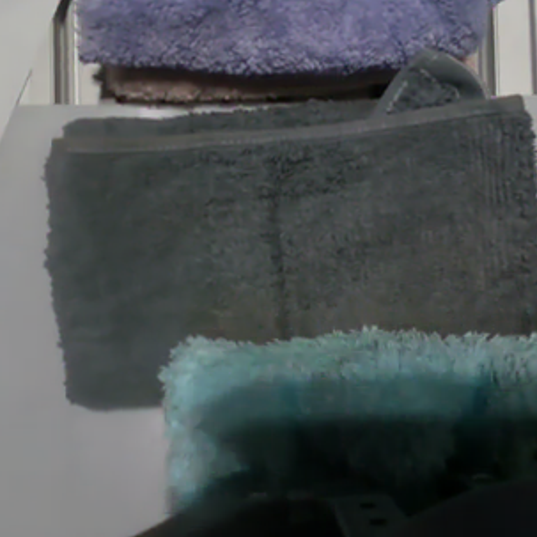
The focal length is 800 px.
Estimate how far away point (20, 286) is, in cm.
34.3
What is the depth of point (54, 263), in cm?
29.5
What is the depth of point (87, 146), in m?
0.290
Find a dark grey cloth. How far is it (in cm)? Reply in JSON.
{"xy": [300, 220], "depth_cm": 30.7}
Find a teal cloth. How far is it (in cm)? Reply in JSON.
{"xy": [419, 415], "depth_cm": 15.6}
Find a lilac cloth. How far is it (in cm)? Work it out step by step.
Position in the image: (222, 16)
Opposite edges: (78, 18), (486, 18)
Size in the image = 486 − 78 = 408 px
Physical size ≈ 14.9 cm
Depth = focal length × physical size / size in the image = 800 × 14.9 / 408 = 29.2 cm
